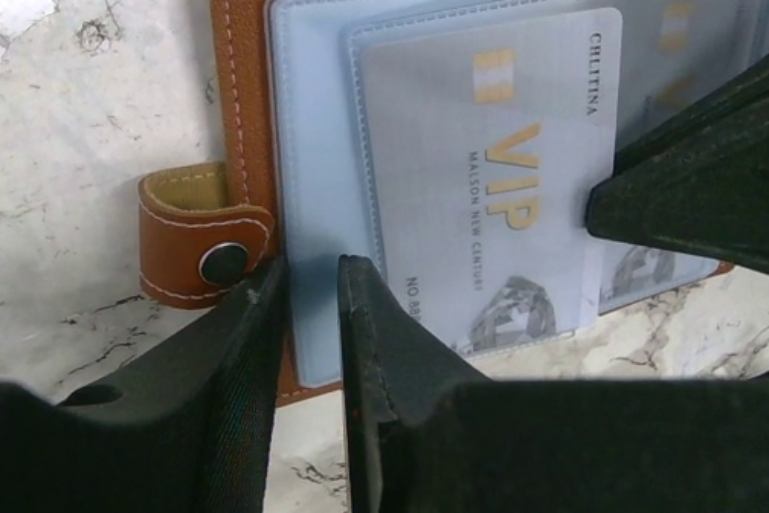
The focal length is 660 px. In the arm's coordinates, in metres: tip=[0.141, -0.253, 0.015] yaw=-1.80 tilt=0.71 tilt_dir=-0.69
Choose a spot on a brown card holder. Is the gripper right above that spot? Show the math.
Brown card holder: pixel (209, 202)
Where the gripper would land: (311, 269)
Error right in the picture: about -0.021 m
Error up in the picture: about 0.017 m
Picture right, in the arm's axes = (cos(yaw), sin(yaw)) = (cos(-1.80), sin(-1.80)) = (-0.227, -0.974)
Picture up, in the arm's axes = (-sin(yaw), cos(yaw)) = (0.974, -0.227)
Move = error right * picture right + error up * picture up = -0.021 * (-0.227, -0.974) + 0.017 * (0.974, -0.227) = (0.021, 0.017) m
Target = tip + move = (0.141, -0.253) + (0.021, 0.017) = (0.162, -0.236) m
Length of the move = sqrt(0.021^2 + 0.017^2) = 0.027 m
Lined up (within 0.02 m)? 0.027 >= 0.02, so no
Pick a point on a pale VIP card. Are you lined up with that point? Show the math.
Pale VIP card: pixel (487, 98)
Where the gripper would land: (311, 269)
Error right in the picture: about 0.034 m
Error up in the picture: about 0.038 m
Picture right, in the arm's axes = (cos(yaw), sin(yaw)) = (cos(-1.80), sin(-1.80)) = (-0.227, -0.974)
Picture up, in the arm's axes = (-sin(yaw), cos(yaw)) = (0.974, -0.227)
Move = error right * picture right + error up * picture up = 0.034 * (-0.227, -0.974) + 0.038 * (0.974, -0.227) = (0.029, -0.042) m
Target = tip + move = (0.141, -0.253) + (0.029, -0.042) = (0.170, -0.295) m
Length of the move = sqrt(0.029^2 + (-0.042)^2) = 0.051 m
Lined up (within 0.02 m)? 0.051 >= 0.02, so no
